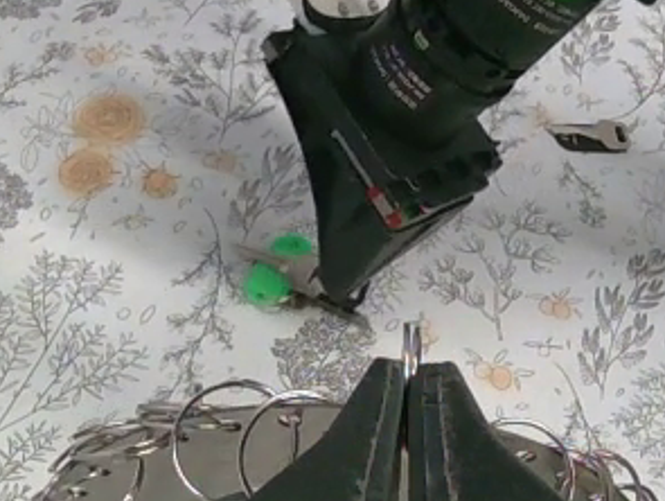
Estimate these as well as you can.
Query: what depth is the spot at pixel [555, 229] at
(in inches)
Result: I'd say 19.6 in.
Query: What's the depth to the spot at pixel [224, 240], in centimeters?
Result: It's 46.7 cm away.
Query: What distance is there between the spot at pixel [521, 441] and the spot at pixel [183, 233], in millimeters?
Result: The distance is about 203 mm.
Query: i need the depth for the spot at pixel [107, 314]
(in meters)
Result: Its depth is about 0.434 m.
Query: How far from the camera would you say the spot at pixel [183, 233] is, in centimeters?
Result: That's 46.8 cm.
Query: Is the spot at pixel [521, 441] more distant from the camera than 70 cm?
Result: No
